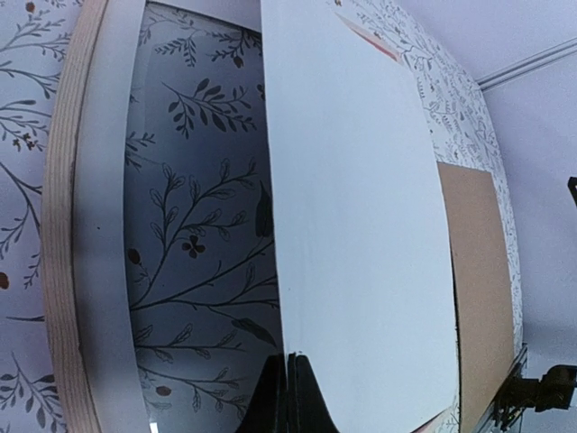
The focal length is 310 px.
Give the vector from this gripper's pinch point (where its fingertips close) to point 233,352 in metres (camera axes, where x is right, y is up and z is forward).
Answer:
(-0.030, -0.027, 0.066)

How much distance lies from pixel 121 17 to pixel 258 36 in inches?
4.37

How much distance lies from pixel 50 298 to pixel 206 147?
119mm

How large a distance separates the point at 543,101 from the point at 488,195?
1.394ft

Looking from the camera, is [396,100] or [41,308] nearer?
[41,308]

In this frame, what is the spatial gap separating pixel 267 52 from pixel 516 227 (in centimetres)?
75.1

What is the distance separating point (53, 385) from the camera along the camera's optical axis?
0.100 m

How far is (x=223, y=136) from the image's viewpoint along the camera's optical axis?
185mm

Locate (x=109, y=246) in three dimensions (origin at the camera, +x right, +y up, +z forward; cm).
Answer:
(-8.5, -1.7, 13.1)

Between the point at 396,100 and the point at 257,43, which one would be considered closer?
the point at 257,43

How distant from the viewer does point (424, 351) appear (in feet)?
0.792

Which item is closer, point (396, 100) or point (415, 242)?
point (415, 242)

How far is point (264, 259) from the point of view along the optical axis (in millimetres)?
185

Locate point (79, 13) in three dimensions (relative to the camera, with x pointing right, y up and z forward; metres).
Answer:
(-0.123, 0.119, 0.128)

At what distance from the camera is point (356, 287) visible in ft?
0.639

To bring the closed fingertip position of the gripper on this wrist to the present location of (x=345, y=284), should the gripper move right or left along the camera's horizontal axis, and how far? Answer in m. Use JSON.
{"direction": "right", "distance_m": 0.037}

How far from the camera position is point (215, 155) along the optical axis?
179mm

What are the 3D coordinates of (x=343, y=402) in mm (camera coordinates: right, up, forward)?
(37, -119, 165)

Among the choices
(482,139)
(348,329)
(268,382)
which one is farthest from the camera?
(482,139)

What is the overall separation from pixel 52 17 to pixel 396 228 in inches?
11.66

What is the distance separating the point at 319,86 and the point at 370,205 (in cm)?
9.9

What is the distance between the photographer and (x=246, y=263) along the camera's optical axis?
0.177 m

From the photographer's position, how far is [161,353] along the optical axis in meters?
0.136

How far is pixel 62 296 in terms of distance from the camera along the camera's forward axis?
0.344ft

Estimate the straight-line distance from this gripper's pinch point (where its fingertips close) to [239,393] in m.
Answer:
0.085

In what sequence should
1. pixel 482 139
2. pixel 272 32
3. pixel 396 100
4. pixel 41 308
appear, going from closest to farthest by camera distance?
pixel 41 308 → pixel 272 32 → pixel 396 100 → pixel 482 139

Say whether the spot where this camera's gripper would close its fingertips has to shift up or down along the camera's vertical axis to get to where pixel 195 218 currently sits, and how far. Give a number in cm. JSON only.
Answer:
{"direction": "up", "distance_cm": 4.8}
